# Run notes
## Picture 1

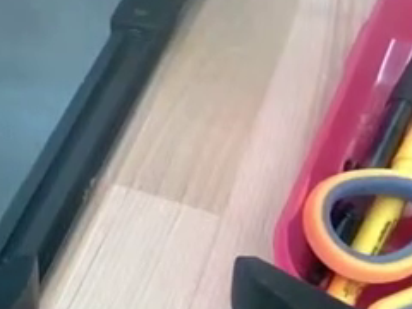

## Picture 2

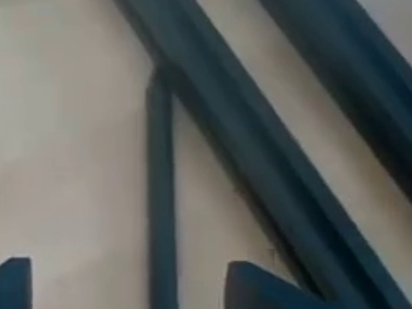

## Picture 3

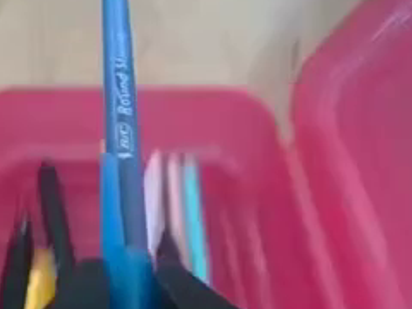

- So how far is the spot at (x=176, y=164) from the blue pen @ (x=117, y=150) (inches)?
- ~5.3 inches
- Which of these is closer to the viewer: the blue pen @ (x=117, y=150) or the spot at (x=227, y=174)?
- the blue pen @ (x=117, y=150)
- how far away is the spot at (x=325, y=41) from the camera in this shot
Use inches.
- ~10.1 inches
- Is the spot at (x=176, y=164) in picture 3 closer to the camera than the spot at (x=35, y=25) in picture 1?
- yes
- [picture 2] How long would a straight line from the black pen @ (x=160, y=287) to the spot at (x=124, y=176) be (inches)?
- ~1.8 inches
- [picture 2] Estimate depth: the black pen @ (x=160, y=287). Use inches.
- ~7.5 inches
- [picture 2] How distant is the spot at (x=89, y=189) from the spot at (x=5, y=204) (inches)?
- ~1.3 inches
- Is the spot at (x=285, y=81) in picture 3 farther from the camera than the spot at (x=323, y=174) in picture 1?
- yes
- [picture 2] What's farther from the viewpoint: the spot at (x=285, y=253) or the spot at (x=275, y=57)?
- the spot at (x=275, y=57)
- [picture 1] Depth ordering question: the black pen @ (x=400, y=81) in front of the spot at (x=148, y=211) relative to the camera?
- no
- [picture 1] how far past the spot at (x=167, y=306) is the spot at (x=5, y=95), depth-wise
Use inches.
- ~47.1 inches
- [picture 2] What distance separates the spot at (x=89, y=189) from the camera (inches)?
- ~8.0 inches
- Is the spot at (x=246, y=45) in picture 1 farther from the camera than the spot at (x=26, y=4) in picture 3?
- no
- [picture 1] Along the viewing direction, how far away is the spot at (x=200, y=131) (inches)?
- ~9.5 inches
